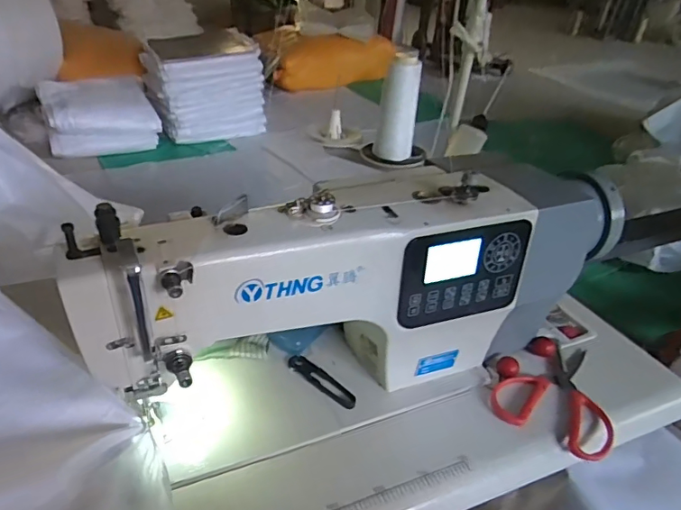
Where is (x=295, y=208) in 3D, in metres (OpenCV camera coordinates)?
(-0.044, -0.042, 0.480)

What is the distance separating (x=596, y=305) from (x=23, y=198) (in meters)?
2.413

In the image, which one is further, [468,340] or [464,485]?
[468,340]

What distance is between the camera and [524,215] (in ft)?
1.804

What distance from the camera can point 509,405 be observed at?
604mm

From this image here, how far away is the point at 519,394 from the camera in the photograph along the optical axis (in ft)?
2.042

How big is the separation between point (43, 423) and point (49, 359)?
0.239 ft

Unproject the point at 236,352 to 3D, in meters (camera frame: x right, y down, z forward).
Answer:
(-0.132, 0.125, 0.623)

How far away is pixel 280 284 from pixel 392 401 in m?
0.228

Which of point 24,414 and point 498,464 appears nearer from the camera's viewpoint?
point 24,414

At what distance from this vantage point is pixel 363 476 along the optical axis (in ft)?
1.637

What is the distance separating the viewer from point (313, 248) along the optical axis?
458mm

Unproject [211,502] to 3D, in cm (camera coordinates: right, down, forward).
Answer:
(-12.1, 23.3, 44.8)

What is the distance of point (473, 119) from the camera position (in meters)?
0.880

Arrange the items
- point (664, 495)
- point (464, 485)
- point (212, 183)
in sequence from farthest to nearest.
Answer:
point (212, 183) → point (664, 495) → point (464, 485)

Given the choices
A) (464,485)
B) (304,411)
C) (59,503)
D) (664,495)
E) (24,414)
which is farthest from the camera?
(664,495)

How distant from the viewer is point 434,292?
1.751 feet

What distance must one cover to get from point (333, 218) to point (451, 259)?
13.2cm

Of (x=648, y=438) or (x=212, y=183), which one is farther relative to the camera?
(x=212, y=183)

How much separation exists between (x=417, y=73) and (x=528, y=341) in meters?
0.473

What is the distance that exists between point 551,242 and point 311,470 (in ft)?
1.311

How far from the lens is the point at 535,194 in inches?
24.81

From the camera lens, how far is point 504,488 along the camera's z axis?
0.536m
